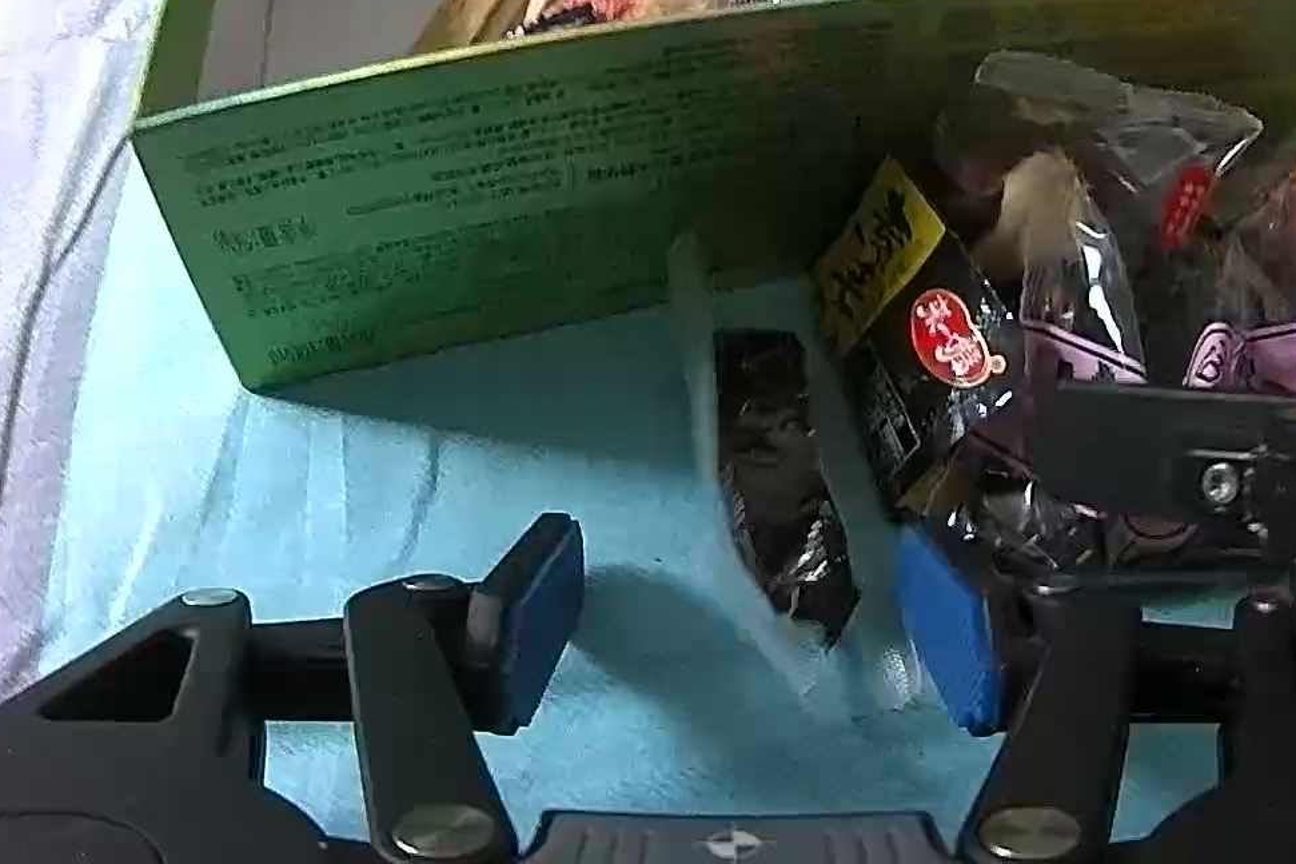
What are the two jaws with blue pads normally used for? Gripping and picking up objects
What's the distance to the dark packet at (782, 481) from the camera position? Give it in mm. 165 millimeters
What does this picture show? A black gripper with blue pads is open over a light blue cloth, near a dark item in a clear wrapper, several other plastic-wrapped packets and a green box covered in printed text.
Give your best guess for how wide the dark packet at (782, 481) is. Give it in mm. 17 millimeters
